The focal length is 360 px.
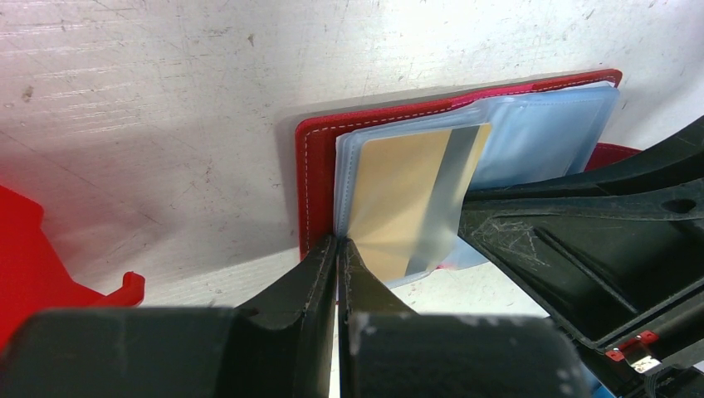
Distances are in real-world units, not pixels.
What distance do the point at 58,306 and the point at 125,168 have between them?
0.136 feet

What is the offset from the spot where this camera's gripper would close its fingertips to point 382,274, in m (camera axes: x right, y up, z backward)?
(0.020, -0.017, -0.020)

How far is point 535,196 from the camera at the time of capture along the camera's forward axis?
15.8cm

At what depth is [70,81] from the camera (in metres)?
0.086

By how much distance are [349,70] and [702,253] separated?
5.68 inches

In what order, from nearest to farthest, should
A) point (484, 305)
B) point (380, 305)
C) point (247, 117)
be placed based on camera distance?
point (380, 305) → point (247, 117) → point (484, 305)

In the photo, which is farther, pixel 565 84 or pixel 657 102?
pixel 657 102

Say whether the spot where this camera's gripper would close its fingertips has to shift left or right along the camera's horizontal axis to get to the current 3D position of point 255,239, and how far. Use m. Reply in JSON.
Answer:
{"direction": "left", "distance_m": 0.032}

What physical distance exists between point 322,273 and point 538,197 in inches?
4.30

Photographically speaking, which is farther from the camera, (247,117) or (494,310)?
(494,310)

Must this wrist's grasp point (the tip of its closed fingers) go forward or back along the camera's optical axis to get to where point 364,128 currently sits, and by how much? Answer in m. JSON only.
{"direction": "back", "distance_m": 0.023}

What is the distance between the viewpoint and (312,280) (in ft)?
0.311

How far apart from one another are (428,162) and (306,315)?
0.086 meters

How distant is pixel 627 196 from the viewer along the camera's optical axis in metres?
0.136

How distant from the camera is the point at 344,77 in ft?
0.377

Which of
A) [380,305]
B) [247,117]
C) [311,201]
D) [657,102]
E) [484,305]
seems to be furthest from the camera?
[484,305]

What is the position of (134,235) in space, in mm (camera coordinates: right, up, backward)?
(-71, -11, -118)

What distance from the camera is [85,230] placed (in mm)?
110

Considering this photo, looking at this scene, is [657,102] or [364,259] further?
[657,102]

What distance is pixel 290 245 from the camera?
149 millimetres

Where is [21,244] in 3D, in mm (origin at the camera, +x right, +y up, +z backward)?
(-79, -10, -85)

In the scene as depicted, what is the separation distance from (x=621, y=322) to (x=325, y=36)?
0.156 meters

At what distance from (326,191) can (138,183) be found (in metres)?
0.063

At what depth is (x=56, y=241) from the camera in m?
0.108

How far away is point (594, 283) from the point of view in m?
0.146

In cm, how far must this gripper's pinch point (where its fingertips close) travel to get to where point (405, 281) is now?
5.1

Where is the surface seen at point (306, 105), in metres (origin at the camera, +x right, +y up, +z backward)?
(-0.014, 0.031, -0.115)
